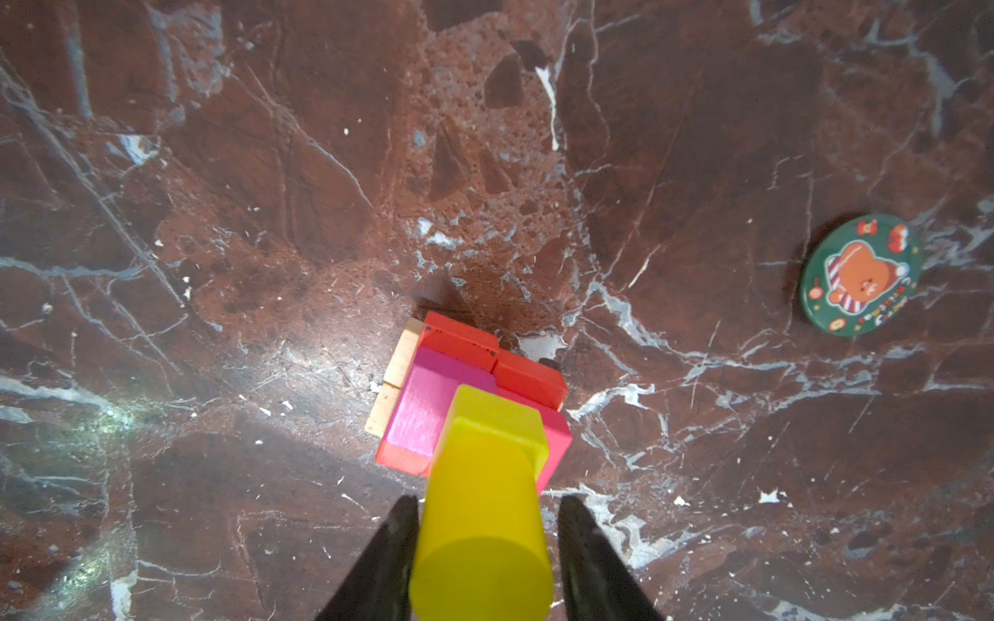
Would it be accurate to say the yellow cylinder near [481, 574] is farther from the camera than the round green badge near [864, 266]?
No
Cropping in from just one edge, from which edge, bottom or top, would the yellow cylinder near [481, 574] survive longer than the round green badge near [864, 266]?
Top
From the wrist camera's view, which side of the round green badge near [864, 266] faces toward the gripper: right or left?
Left
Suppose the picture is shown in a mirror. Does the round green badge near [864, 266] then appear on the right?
No
